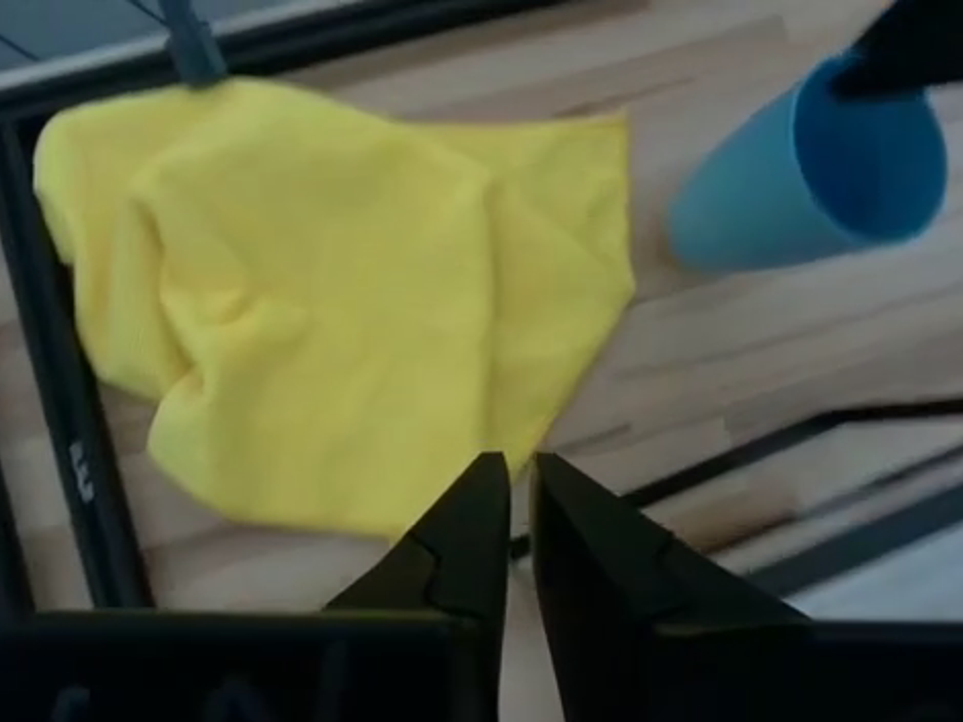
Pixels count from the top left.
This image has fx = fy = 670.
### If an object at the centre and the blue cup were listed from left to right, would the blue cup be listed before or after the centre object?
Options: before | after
after

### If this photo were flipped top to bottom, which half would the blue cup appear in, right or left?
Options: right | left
right

